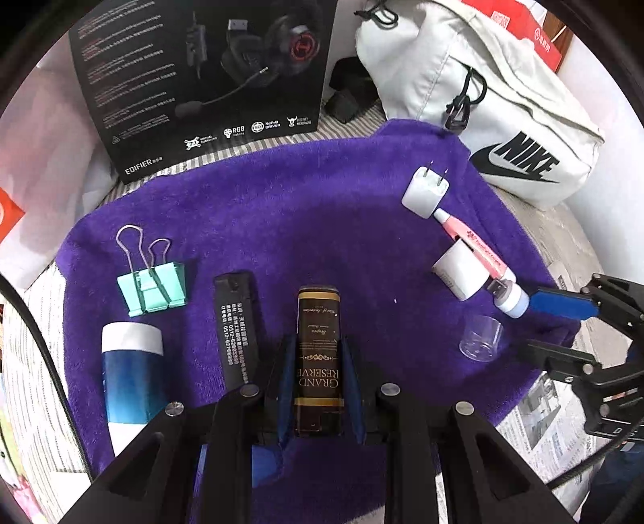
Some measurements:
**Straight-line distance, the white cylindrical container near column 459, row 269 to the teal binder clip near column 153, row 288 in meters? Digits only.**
0.181

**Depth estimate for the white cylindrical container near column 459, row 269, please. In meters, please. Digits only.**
0.134

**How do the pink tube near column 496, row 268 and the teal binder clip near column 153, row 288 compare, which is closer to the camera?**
teal binder clip

